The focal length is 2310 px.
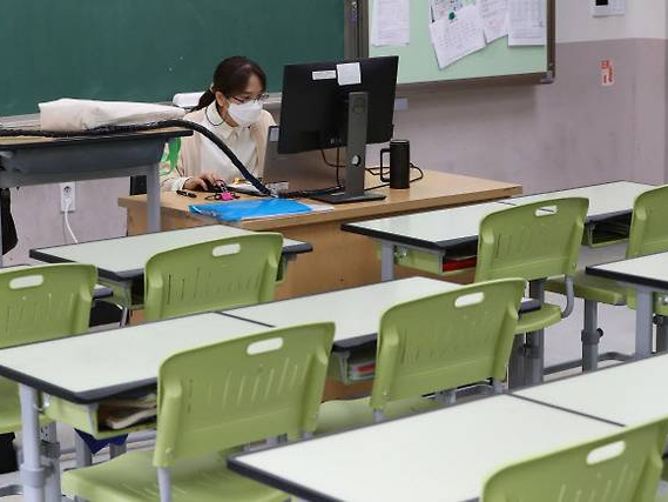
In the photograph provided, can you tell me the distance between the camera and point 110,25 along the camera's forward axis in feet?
33.8

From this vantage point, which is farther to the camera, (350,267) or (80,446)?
(350,267)

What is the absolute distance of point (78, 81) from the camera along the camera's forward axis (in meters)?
10.2

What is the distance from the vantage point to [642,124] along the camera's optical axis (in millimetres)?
14014

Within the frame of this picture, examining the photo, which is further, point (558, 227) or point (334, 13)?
point (334, 13)

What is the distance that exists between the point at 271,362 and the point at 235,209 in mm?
3183

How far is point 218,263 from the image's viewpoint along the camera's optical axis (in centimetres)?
623

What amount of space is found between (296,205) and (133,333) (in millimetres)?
2776

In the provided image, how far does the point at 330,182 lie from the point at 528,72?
4.41 m

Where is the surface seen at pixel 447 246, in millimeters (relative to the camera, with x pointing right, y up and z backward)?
(341, 14, -6922)

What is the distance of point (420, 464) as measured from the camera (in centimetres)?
375

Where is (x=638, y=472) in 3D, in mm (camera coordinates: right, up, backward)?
(483, -350, -3668)

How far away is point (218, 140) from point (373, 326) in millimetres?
2821

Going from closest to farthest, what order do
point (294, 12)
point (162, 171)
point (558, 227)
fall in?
1. point (558, 227)
2. point (162, 171)
3. point (294, 12)

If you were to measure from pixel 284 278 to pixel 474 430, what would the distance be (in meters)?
3.05

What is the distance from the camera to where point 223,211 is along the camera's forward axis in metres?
7.83

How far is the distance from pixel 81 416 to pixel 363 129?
150 inches

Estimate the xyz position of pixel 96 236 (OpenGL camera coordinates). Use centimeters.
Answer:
(-109, 6, -1063)

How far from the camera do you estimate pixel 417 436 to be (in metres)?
3.97

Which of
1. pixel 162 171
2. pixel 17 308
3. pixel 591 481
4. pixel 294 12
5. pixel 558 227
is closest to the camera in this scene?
pixel 591 481

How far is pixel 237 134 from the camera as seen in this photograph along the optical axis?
9157mm

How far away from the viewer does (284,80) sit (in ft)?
26.3
